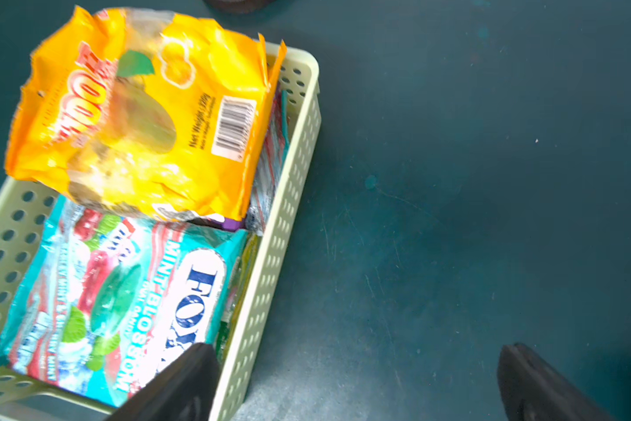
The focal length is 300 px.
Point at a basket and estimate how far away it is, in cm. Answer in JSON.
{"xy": [4, 404], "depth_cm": 19.5}
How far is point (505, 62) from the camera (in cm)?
34.8
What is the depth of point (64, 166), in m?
0.202
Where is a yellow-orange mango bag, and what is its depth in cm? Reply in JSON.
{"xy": [142, 116], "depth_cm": 20.1}
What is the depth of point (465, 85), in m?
0.341
